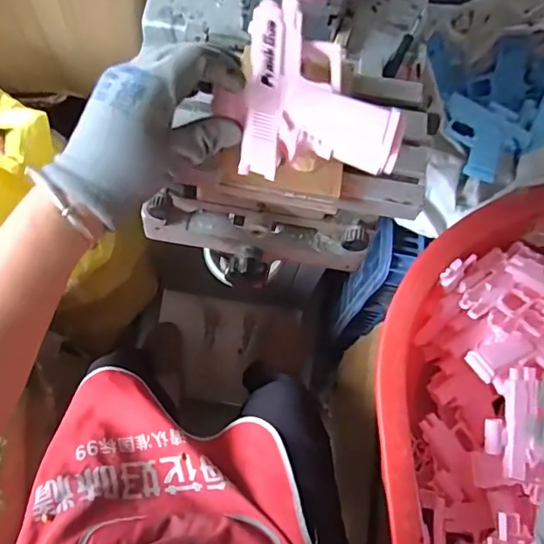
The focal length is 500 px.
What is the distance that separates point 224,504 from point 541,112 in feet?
2.351

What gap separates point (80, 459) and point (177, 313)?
1.936 feet

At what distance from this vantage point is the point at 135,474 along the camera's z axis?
0.566 meters

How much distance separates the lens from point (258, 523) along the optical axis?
0.535 metres

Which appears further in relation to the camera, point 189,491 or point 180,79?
point 189,491

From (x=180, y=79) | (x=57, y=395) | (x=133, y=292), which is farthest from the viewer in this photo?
(x=133, y=292)

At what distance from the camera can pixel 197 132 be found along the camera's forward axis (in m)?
0.334

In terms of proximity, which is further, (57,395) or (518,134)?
(518,134)

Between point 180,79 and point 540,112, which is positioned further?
point 540,112

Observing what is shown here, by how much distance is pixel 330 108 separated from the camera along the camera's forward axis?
1.178 ft

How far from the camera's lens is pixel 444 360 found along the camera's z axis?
30.01 inches

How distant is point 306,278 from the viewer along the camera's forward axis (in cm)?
102.6

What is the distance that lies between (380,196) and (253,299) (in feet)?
2.473

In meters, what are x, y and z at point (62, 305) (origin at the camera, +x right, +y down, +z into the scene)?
(-0.381, 0.061, 0.877)

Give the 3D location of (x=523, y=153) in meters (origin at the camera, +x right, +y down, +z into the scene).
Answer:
(0.353, -0.163, 0.783)

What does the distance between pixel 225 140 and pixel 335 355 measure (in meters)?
0.806

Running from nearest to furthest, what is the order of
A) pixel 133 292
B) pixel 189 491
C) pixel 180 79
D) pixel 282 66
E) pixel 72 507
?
1. pixel 180 79
2. pixel 282 66
3. pixel 72 507
4. pixel 189 491
5. pixel 133 292

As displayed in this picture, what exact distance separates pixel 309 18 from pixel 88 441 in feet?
1.696

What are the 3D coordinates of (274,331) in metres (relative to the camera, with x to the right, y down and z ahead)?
(0.003, 0.138, 1.142)

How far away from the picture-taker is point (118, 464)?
563 millimetres

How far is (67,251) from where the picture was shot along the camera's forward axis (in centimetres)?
30.9

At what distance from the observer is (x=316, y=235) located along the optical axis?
17.70 inches

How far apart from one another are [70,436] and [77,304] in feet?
1.196
